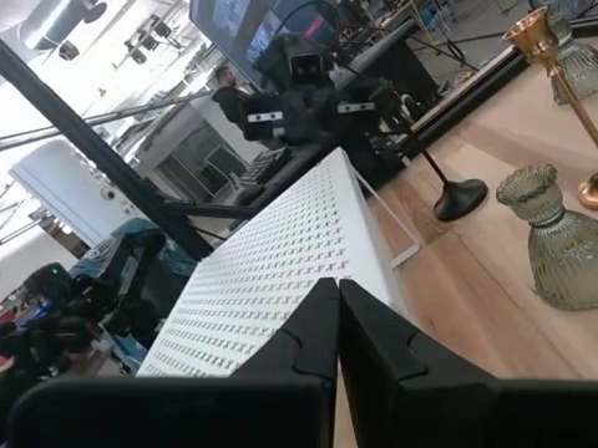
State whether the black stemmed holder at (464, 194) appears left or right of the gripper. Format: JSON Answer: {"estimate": "right"}
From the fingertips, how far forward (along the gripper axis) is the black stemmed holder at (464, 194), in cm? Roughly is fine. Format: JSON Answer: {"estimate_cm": 37}
